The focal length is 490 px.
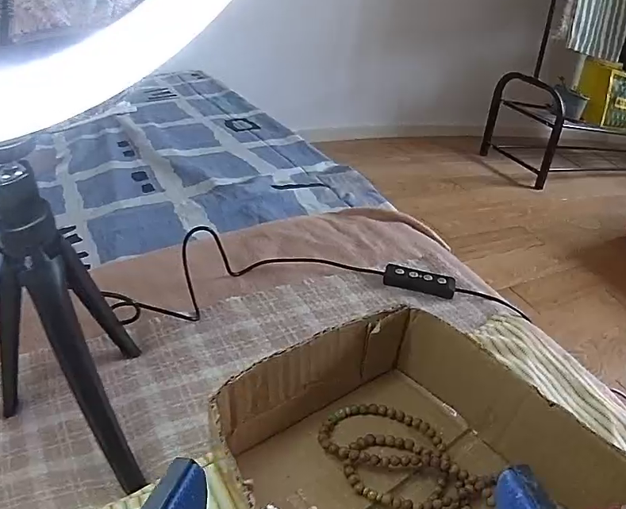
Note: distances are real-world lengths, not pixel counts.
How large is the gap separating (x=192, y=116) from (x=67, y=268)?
2.584 ft

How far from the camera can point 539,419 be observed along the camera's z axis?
0.271 meters

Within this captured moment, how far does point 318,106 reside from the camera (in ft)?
5.727

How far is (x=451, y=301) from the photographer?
454 millimetres

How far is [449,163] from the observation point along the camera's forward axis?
1764mm

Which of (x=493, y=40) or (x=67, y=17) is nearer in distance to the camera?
(x=67, y=17)

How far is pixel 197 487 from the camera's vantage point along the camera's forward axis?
10.0 centimetres

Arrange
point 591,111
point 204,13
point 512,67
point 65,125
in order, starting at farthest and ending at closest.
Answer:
point 512,67
point 591,111
point 65,125
point 204,13

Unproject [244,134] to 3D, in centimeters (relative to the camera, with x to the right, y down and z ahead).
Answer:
(-12.7, -22.6, 89.4)

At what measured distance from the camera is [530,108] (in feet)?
5.759

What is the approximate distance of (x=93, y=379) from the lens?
25.1cm

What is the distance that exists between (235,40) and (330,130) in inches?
20.55

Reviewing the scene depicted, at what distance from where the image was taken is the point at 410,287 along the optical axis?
0.463 m

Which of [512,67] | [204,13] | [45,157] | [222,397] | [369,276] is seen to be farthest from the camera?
[512,67]

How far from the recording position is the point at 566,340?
94.0 cm

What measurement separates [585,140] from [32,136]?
8.730 ft

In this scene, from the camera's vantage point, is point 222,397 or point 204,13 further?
point 222,397

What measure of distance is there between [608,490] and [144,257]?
0.449 meters

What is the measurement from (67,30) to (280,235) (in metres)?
0.365

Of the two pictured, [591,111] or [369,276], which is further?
[591,111]

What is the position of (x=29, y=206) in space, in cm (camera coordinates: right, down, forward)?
(-14.2, -3.0, 21.8)

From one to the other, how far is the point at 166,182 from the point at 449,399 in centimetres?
51.4

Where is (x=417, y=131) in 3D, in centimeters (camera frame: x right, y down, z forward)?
(43.0, -52.9, 199.4)
